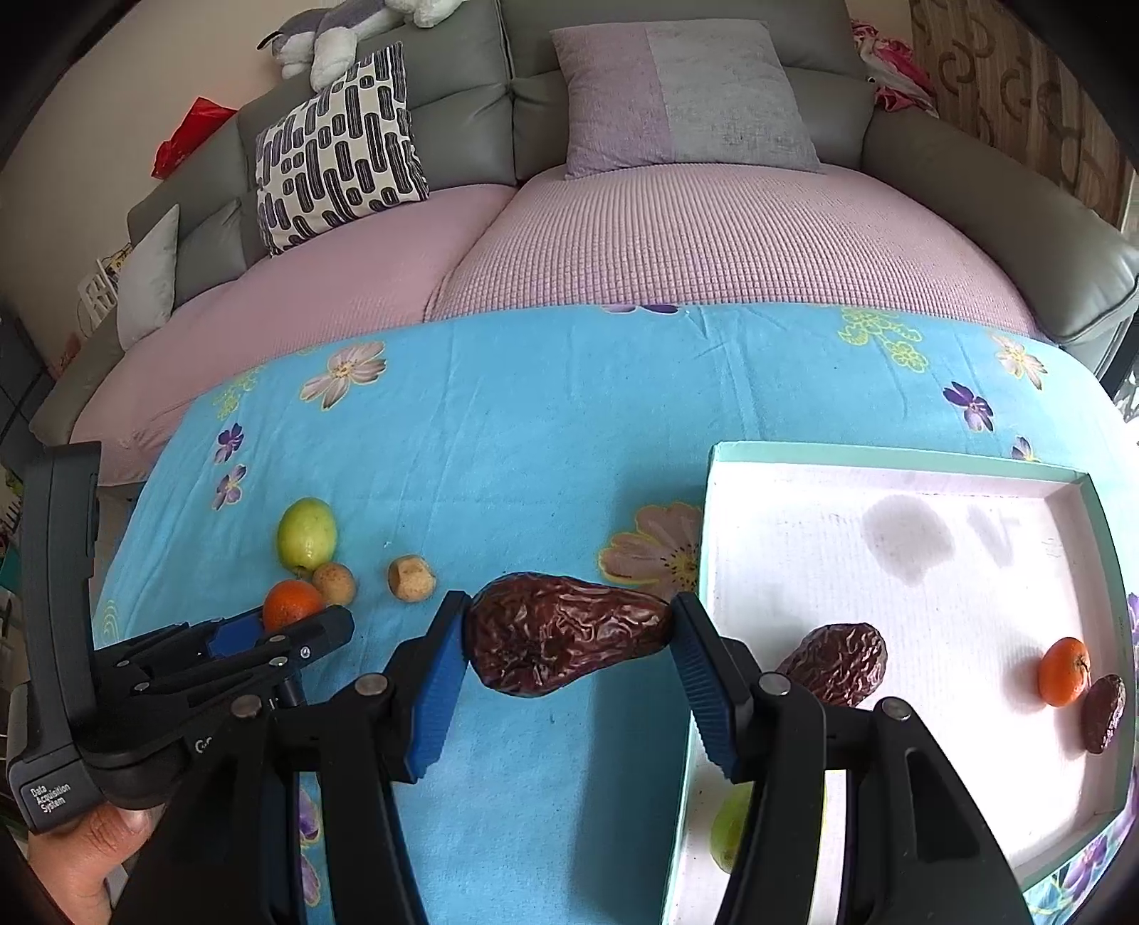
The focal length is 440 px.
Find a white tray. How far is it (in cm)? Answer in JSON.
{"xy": [899, 547], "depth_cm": 17.2}
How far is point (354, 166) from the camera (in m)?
0.560
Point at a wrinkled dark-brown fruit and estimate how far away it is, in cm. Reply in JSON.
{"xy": [535, 634], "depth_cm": 10.2}
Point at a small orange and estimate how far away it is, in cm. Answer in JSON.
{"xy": [294, 598], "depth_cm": 17.1}
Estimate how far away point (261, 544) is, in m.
0.248
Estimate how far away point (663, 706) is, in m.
0.161
